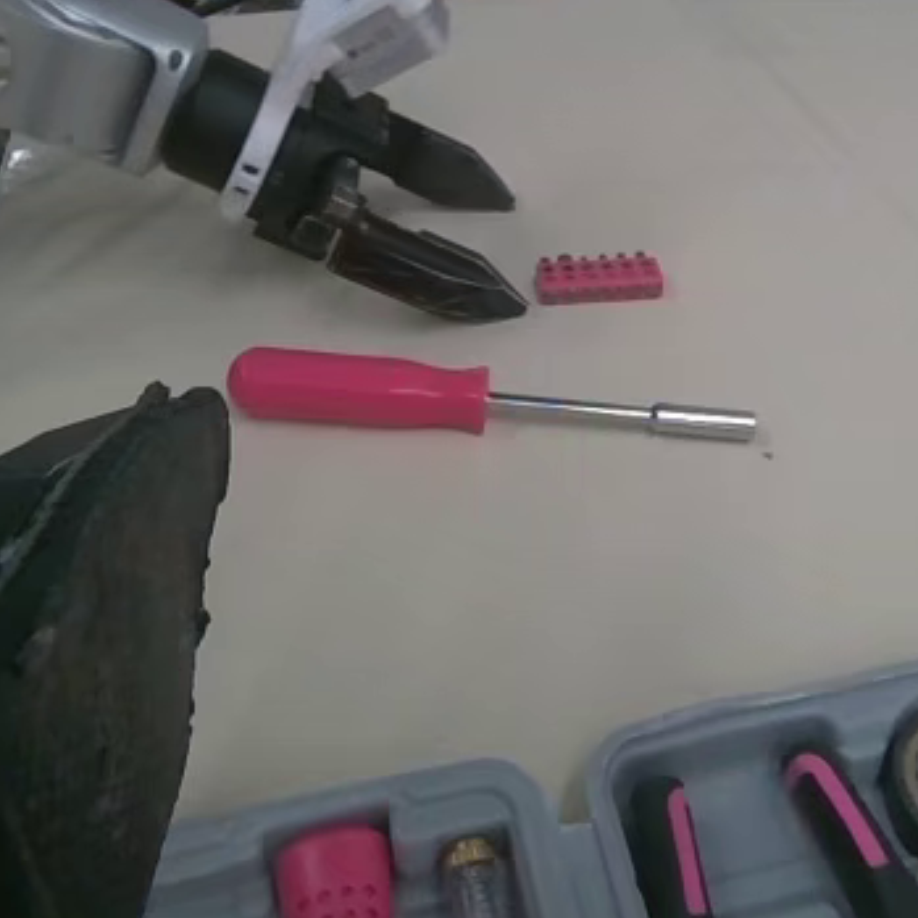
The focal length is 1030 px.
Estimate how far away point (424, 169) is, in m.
0.425
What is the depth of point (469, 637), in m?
0.278
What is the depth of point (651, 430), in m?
0.345
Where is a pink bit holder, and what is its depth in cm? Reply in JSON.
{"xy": [332, 871], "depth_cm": 21.1}
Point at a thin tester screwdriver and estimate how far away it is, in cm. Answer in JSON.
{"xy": [295, 385], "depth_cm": 33.7}
